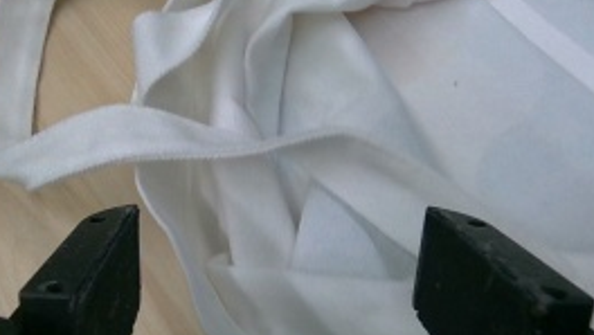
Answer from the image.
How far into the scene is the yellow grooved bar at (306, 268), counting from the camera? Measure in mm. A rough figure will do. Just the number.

not in frame

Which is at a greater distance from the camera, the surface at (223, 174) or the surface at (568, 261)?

surface at (223, 174)

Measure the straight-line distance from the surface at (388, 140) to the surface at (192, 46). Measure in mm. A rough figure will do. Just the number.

70

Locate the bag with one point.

(318, 259)

